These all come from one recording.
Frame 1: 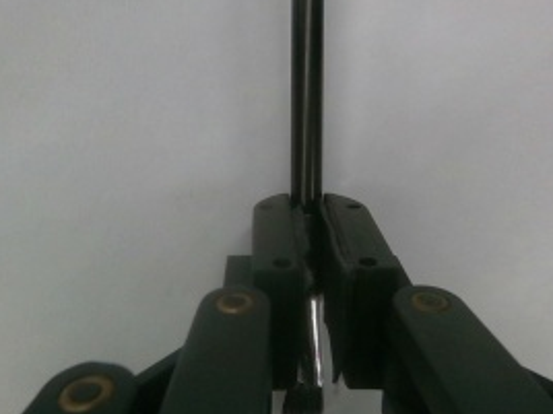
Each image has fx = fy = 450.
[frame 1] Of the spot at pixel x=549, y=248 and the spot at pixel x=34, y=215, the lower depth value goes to the spot at pixel x=34, y=215.
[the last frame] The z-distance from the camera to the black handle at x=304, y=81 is 10.7 centimetres.
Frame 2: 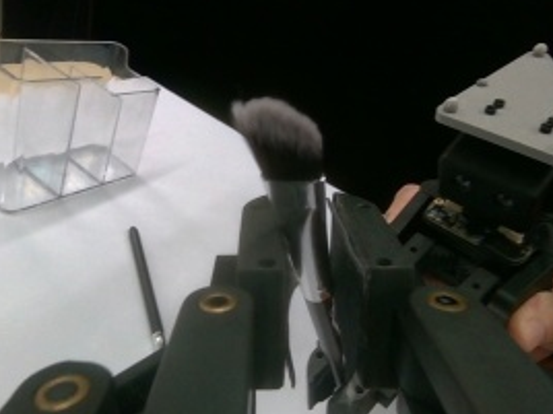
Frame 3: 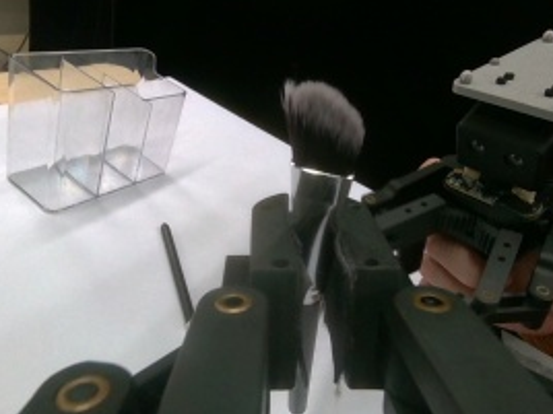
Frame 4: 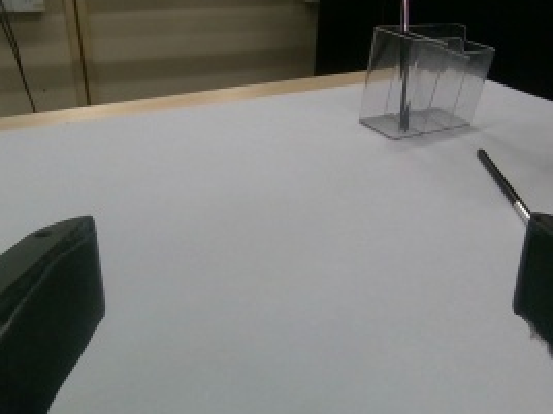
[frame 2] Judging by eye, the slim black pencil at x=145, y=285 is 29.4 centimetres from the camera.
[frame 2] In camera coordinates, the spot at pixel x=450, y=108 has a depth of 18.9 centimetres.
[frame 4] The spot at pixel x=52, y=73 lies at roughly 138.3 centimetres from the camera.
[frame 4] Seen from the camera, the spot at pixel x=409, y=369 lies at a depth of 22.1 centimetres.
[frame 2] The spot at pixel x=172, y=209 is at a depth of 38.6 centimetres.
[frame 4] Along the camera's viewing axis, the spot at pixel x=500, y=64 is 102.6 centimetres out.
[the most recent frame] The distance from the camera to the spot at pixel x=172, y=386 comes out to 20.0 centimetres.
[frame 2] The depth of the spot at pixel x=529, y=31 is 79.8 centimetres.
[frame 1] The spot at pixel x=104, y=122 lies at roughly 11.2 centimetres from the camera.
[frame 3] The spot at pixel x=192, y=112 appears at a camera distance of 56.4 centimetres.
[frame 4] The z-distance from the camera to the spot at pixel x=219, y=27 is 162.8 centimetres.
